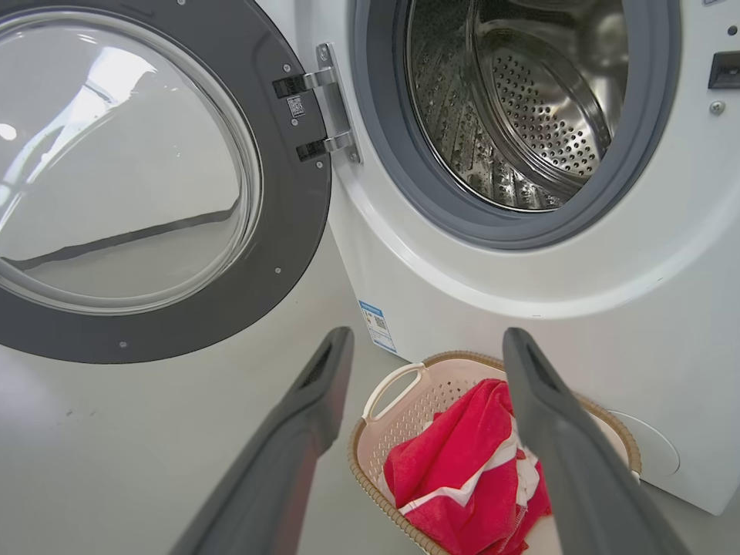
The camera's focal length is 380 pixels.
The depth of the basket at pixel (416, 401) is 51.8 centimeters.
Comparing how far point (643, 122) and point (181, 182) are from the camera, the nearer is point (643, 122).
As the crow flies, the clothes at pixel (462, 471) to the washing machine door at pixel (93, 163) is 46.8 centimeters.
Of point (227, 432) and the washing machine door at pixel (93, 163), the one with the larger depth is point (227, 432).
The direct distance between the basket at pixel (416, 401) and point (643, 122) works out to 41.2 centimeters.
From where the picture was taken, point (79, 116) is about 37.0 centimeters away.
